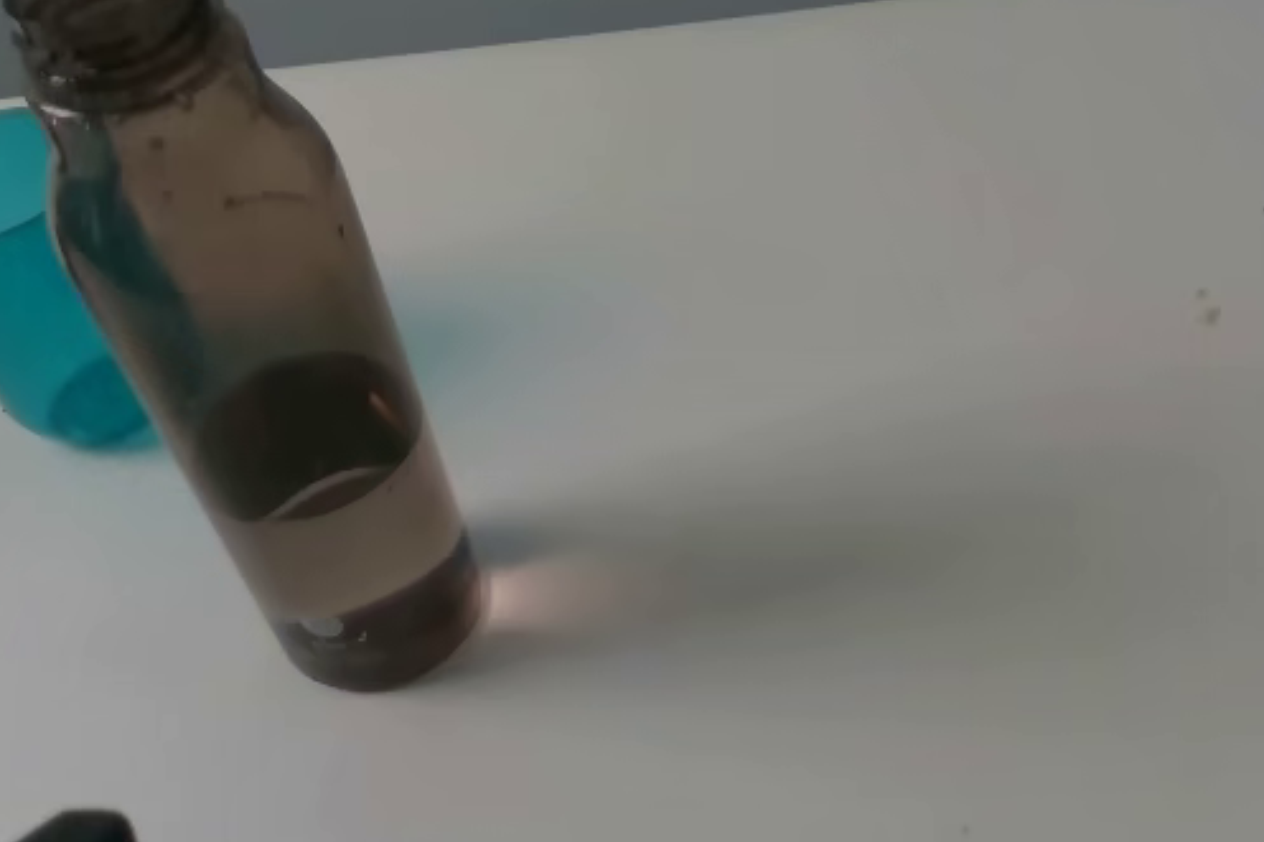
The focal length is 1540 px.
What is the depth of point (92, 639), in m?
0.47
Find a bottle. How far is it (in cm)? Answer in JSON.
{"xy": [214, 250], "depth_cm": 32.0}
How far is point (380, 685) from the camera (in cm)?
44.4
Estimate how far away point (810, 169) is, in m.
0.58
